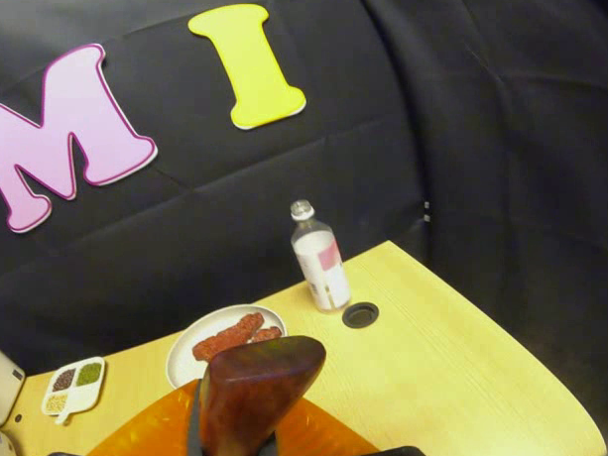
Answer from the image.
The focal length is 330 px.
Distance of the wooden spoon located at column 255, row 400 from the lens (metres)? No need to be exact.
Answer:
Approximately 0.07 m
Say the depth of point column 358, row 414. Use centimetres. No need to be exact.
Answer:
Approximately 30 cm
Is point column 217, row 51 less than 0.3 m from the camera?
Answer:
No
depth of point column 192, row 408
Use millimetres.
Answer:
Approximately 96 mm
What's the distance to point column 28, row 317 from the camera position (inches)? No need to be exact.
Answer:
Approximately 20 in
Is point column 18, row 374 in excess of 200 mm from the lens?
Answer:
Yes
